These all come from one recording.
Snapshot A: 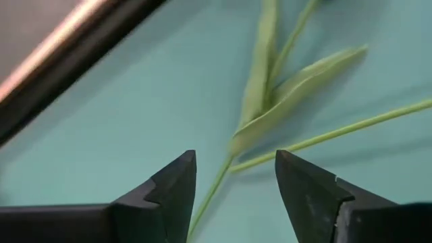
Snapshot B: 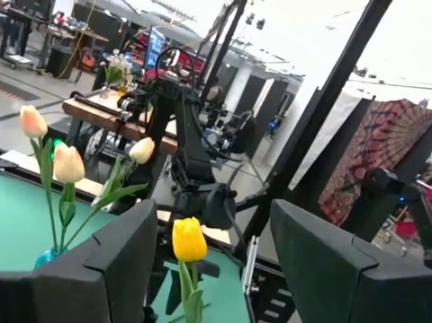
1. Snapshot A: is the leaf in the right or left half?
Right
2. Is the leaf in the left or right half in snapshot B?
Left
